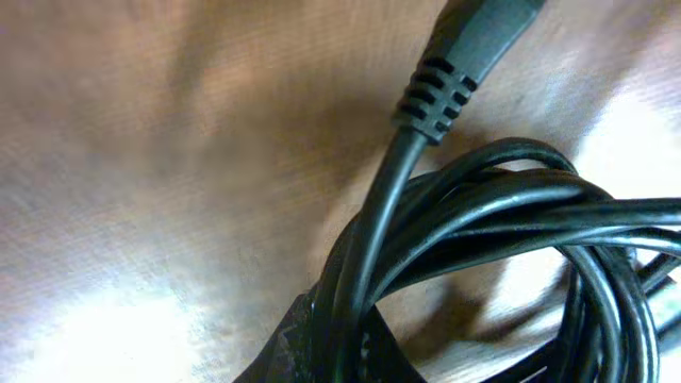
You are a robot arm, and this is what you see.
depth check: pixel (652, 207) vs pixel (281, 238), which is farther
Pixel (281, 238), it's more distant.
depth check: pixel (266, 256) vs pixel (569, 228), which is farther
Pixel (266, 256), it's more distant.
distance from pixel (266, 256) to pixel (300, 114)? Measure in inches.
My estimate is 1.9 inches.
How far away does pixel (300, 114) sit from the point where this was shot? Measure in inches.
Depth: 4.2 inches.
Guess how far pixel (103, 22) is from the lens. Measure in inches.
Its depth is about 3.7 inches.
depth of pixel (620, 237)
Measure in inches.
3.4 inches, roughly.
